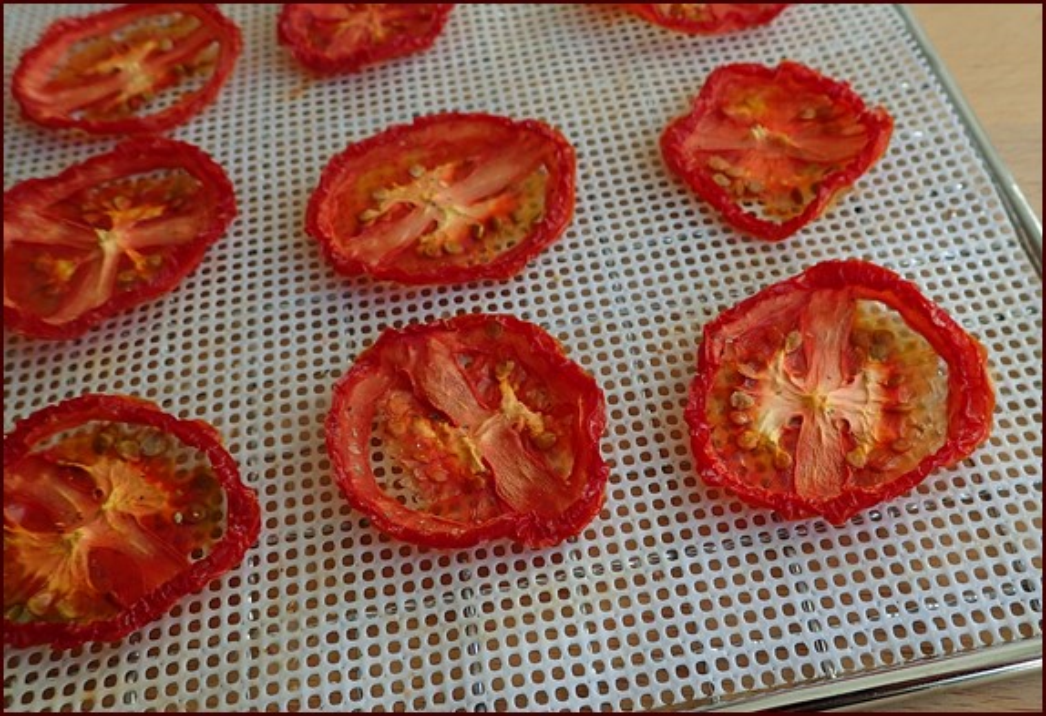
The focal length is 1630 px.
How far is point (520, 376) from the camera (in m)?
0.27
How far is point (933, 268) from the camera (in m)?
0.28
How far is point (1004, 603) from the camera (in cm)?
24.1
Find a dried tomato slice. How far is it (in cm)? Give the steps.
Position in the image: (835, 392)
Opposite edges: (689, 421), (984, 363)
Size in pixels = √((984 - 689)² + (421 - 363)²) = 301 px
True size ≈ 4.8 cm
Depth = focal length × true size / size in pixels = 1630 × 4.8 / 301 = 26.0 cm
